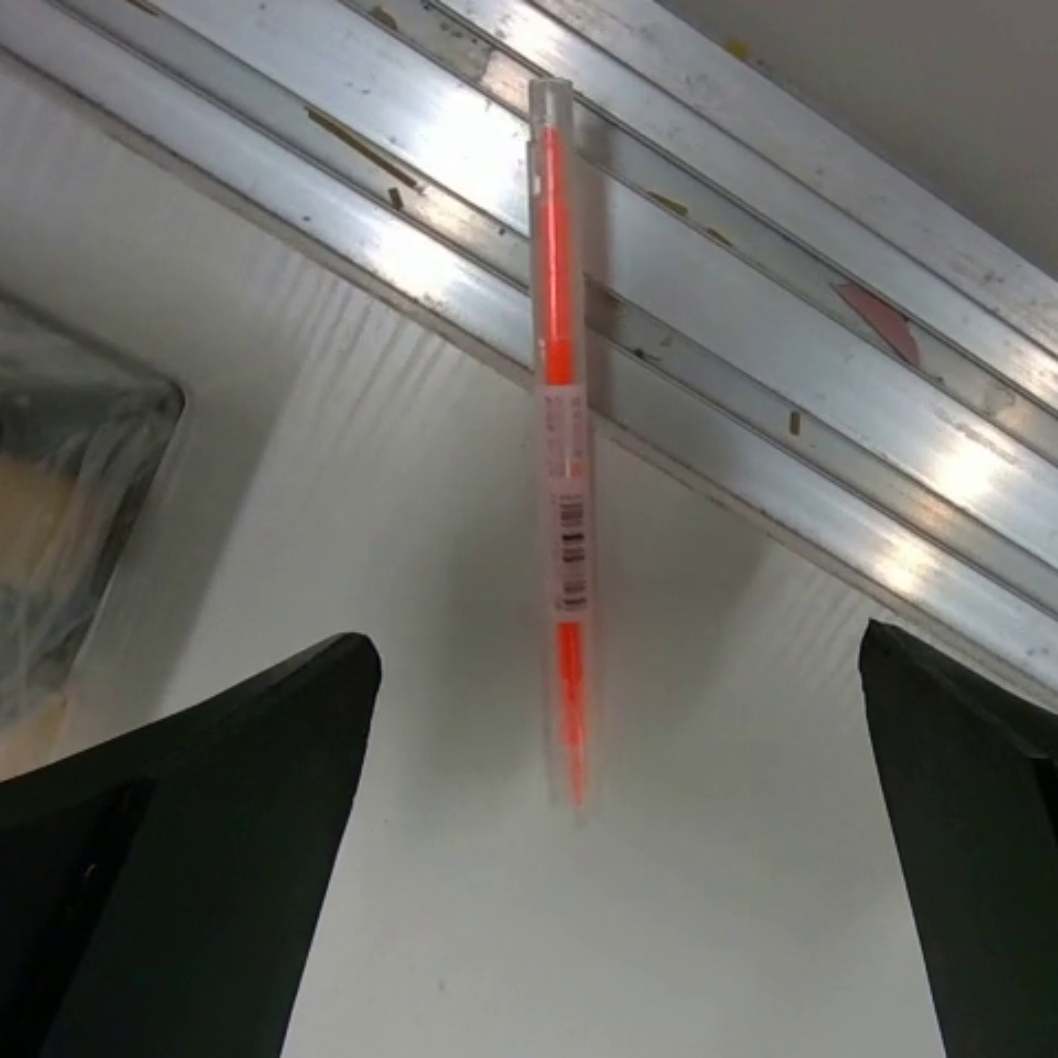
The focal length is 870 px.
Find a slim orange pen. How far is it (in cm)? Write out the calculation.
Pixel: (558, 285)
Endpoints: (551, 79), (577, 806)
Size in the image = sqrt((577 - 551)^2 + (806 - 79)^2) = 727 px
Real size: about 15.9 cm
Distance from the camera = focal length * real size / size in the image = 870 * 15.9 / 727 = 19.0 cm
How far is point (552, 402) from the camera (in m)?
0.180
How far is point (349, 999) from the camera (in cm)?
22.0
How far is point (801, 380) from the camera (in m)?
0.193
